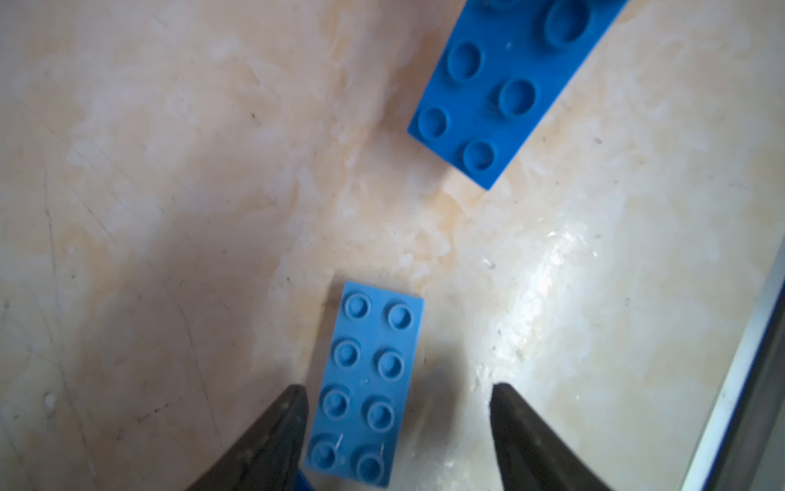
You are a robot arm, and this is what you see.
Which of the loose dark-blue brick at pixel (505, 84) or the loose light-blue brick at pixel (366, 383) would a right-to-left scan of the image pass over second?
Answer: the loose light-blue brick
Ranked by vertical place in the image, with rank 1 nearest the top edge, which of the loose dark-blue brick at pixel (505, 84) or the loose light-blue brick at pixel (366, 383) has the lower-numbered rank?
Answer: the loose dark-blue brick
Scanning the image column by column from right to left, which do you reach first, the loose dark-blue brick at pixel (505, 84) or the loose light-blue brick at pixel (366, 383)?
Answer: the loose dark-blue brick
